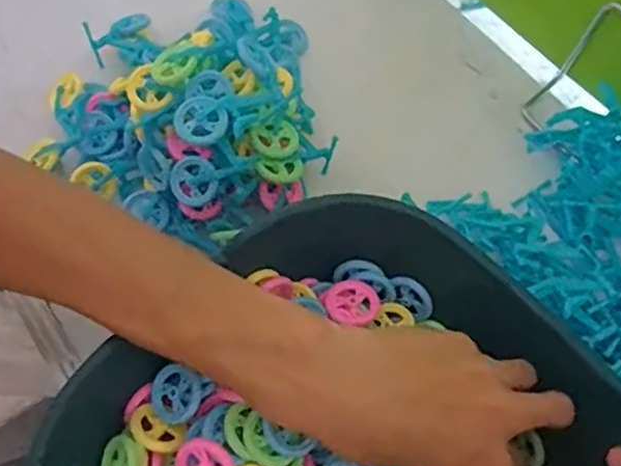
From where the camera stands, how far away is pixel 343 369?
28.3cm

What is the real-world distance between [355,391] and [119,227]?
0.413ft

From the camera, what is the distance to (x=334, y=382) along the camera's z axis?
0.932 feet

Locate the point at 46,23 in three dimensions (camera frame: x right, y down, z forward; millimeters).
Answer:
(-201, -159, 493)

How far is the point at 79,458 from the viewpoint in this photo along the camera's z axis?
0.311 m

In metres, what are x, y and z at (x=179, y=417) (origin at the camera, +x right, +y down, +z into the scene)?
(-0.065, 0.091, 0.327)

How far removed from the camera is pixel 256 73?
38.3 centimetres

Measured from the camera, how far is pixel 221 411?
32.8 centimetres

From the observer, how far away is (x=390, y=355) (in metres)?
0.283

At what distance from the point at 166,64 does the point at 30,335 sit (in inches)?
7.53

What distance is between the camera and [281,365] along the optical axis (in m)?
0.287

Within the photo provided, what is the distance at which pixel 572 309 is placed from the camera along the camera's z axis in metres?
0.386

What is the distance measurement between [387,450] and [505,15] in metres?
0.657

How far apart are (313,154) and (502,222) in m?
0.129

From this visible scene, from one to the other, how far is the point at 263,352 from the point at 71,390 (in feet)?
0.300

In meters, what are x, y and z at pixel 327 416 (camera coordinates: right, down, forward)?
(0.007, 0.079, 0.286)

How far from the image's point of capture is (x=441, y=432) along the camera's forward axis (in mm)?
284

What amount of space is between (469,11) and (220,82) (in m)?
0.234
